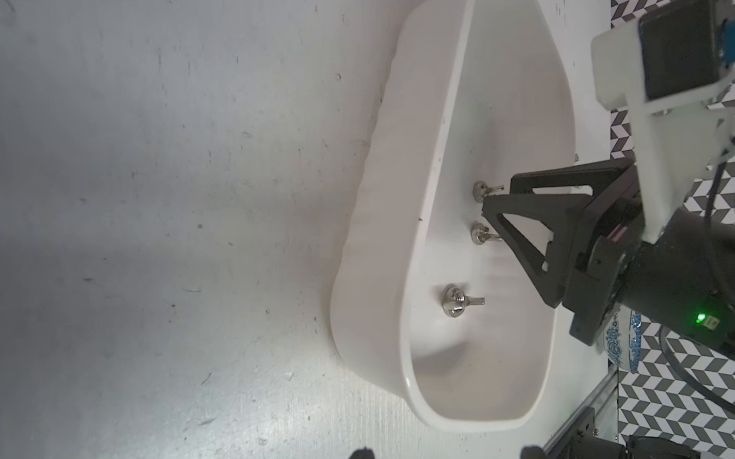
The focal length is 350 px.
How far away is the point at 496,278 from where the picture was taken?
264 mm

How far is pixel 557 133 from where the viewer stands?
262mm

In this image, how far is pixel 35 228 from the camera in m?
0.12

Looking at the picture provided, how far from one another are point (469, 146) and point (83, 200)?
8.76 inches

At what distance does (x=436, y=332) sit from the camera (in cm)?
23.3

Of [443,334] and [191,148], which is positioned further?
[443,334]

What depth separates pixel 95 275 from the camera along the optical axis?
0.412 ft

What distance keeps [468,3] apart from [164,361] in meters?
0.18

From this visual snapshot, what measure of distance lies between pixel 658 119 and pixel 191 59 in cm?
19.1

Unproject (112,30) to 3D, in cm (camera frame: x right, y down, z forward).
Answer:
(-8.1, -6.0, 13.1)

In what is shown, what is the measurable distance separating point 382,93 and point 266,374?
0.501 feet

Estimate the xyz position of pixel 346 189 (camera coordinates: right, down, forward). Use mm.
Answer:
(-9, -19, 189)

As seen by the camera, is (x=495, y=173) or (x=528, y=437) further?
(x=528, y=437)

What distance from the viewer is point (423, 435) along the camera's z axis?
22.5 cm

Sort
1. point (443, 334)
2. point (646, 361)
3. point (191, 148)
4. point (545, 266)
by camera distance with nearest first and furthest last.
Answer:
point (191, 148), point (545, 266), point (443, 334), point (646, 361)

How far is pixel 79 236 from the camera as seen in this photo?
0.406 feet

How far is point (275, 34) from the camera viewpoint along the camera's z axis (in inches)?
6.58
